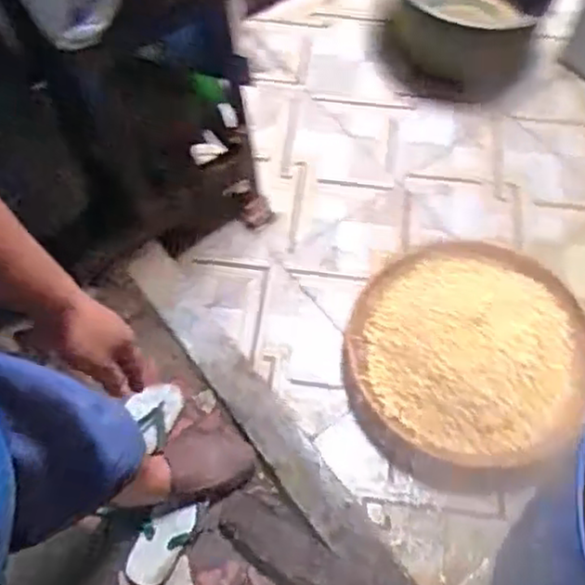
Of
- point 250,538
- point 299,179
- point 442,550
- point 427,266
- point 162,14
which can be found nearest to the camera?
point 162,14

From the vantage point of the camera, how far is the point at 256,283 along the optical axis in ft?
5.553

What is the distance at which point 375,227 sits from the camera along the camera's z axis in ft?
5.787

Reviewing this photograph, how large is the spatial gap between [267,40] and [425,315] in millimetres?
977

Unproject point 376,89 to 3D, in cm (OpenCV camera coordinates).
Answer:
(24.2, -58.4, 194.2)

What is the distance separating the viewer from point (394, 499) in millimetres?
1454

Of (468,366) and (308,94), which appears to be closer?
(468,366)

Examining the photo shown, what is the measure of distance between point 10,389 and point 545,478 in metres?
1.092

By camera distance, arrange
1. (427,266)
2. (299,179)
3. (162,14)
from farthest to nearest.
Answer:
(299,179), (427,266), (162,14)

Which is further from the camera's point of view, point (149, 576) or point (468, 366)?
point (468, 366)

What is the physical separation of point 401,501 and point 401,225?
68.8cm

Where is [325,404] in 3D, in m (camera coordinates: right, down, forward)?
(0.074, 0.251, 1.557)

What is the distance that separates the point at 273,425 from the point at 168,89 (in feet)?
2.365

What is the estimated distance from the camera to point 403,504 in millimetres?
1450

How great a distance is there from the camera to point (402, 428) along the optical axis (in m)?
1.504

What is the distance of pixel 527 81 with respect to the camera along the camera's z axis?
6.587 feet

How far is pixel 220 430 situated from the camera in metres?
1.398

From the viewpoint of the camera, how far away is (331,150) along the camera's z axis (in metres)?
1.867

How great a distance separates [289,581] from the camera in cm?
124.7

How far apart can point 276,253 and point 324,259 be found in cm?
12.3

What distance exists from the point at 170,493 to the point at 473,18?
1.648m

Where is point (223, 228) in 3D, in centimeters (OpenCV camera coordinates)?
(-17.3, -16.0, 171.2)
